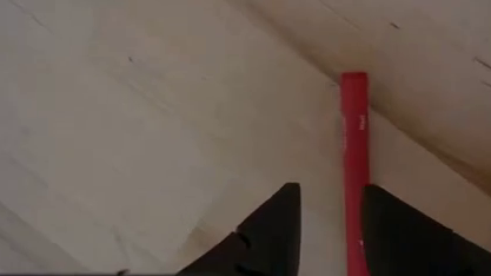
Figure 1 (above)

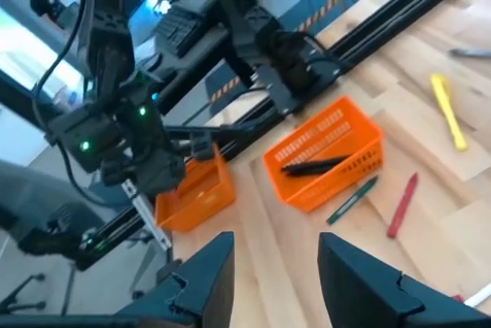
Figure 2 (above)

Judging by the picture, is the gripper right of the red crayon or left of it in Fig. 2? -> Left
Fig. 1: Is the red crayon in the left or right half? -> Right
